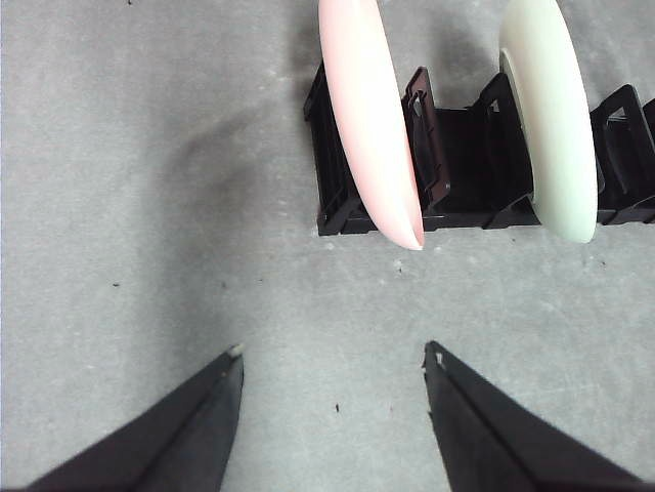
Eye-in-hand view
Prompt: Depth of the point at x=212, y=449 from the viewer? Use metres. Digits only.
Response: 0.099

Prompt: Camera-to-point at x=294, y=253 range? Use metres. Digits only.
Response: 0.372

Prompt: Of the point at x=620, y=53 and the point at x=567, y=474, which is a longer way from the camera?
Response: point at x=620, y=53

Prompt: Which is nearer to the camera, would you say: the point at x=392, y=141 or the point at x=231, y=267?
Response: point at x=392, y=141

Prompt: Length of the straight line joining the point at x=567, y=474 and the point at x=392, y=141? Use metres. Digits only.
Response: 0.207

Prompt: depth of the point at x=370, y=27
Use metres. Digits only.
Response: 0.249

